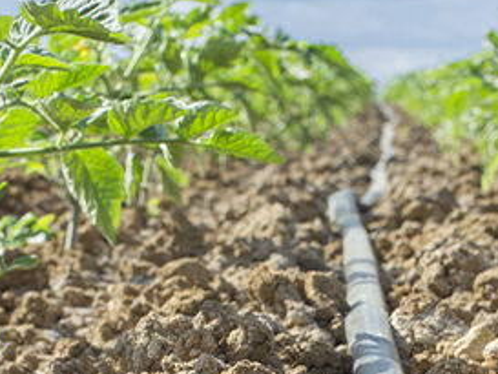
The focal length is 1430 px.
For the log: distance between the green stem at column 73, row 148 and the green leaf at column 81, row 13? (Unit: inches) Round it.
3

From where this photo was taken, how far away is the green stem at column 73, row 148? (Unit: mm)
736

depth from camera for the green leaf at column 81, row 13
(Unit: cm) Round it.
69

